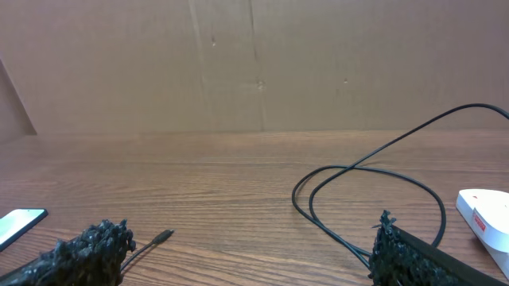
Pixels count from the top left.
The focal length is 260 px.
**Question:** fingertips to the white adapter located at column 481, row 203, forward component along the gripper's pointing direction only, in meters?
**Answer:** Approx. 0.179 meters.

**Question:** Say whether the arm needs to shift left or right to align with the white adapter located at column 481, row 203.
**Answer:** Right!

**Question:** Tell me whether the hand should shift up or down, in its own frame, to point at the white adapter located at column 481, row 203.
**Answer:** Down.

